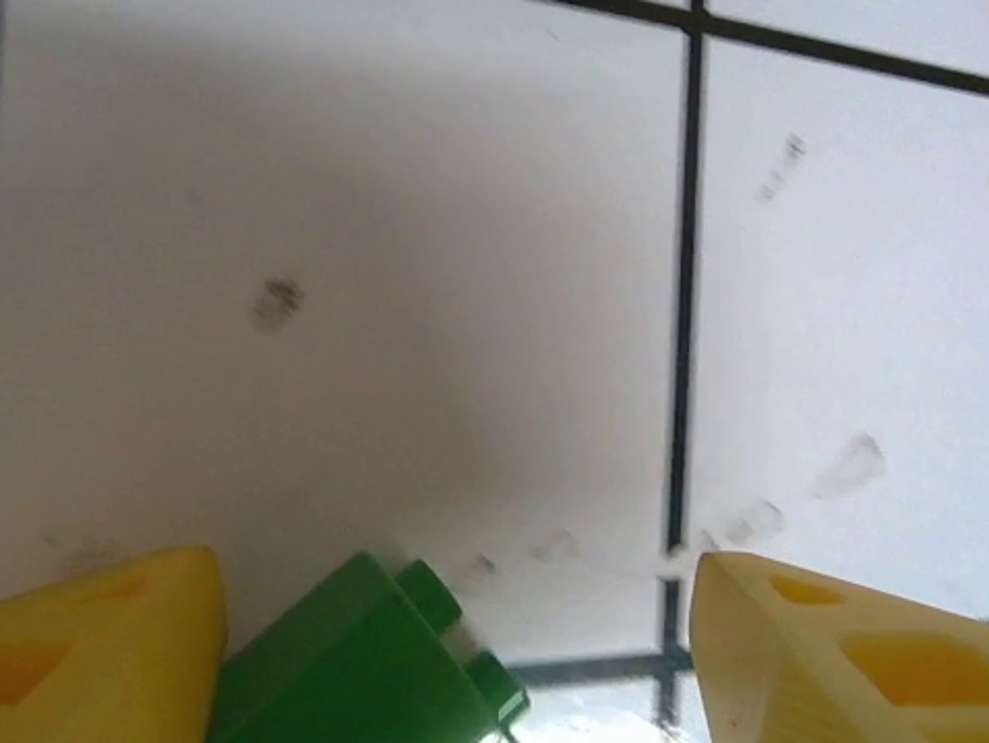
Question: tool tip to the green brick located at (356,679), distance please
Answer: approx. 1.5 centimeters

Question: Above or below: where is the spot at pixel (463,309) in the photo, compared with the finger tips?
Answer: above

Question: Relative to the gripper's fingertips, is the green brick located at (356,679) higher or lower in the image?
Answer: lower

